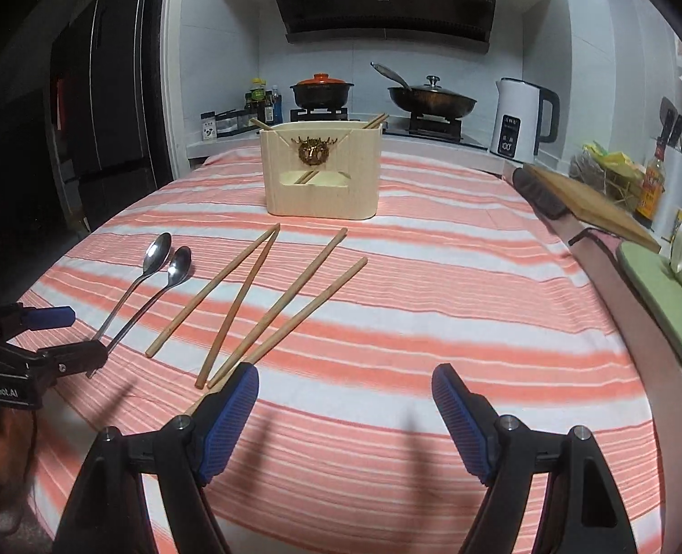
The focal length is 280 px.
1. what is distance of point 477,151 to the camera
About 66.5cm.
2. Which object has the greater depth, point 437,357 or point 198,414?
Point 437,357 is the more distant one.
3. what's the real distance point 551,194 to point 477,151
Just about 37.0cm.
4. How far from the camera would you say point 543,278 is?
26.2cm.
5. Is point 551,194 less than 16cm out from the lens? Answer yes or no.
No.
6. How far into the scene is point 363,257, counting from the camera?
Its depth is about 29.7cm.
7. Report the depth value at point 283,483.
Roughly 11.8cm.
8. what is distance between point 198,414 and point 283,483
roughly 8.2cm
